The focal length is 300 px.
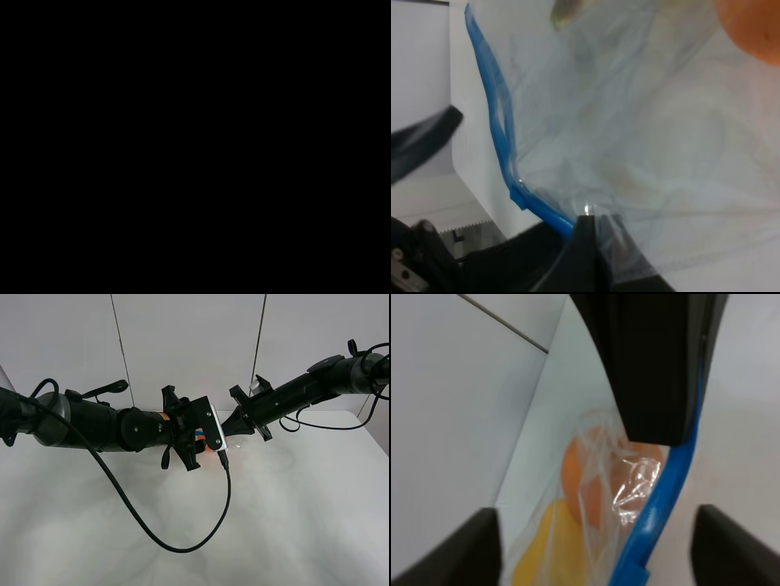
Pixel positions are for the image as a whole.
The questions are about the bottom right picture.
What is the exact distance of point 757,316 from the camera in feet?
0.897

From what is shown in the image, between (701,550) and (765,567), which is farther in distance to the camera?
(701,550)

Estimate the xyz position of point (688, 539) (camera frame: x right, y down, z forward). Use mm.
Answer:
(89, 97, 258)

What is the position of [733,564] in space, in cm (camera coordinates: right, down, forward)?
(3.8, 3.5, 7.6)

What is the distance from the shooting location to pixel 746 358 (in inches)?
10.63

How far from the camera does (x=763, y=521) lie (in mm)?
224

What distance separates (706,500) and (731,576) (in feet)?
0.634

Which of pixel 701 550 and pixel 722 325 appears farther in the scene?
pixel 722 325

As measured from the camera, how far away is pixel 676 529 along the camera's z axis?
0.877ft

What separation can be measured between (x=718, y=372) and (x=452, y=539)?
27.2cm

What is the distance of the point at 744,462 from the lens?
24.6cm

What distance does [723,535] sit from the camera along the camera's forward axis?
0.081m

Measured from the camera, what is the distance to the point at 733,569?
77 millimetres

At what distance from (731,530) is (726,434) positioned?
0.199 meters

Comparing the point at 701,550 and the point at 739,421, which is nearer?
the point at 701,550

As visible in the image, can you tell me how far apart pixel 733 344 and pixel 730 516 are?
15.6 centimetres

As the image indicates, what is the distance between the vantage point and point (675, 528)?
0.268 metres
